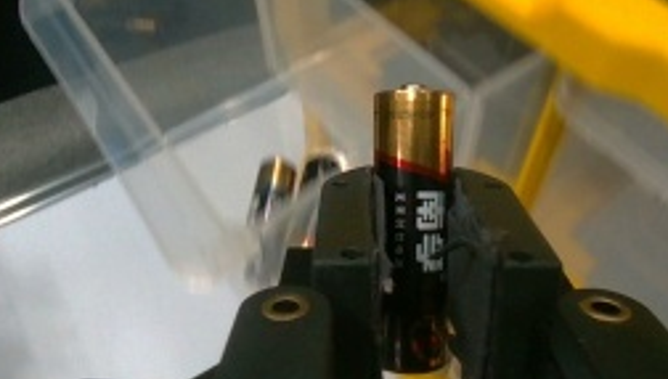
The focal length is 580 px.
1. If I'm looking through this camera, how far away is the upright battery at pixel (414, 229)? I need it in inches. Number only.
3.7
2. How far is point (78, 168) from me, looking through this camera? I need it in inches. Number only.
51.3
3. Where along the depth axis is point (661, 192), counting from the camera? I need it in inches. Number only.
5.1
4. Estimate the camera's range to point (176, 221). I need it in inches. Number only.
4.9
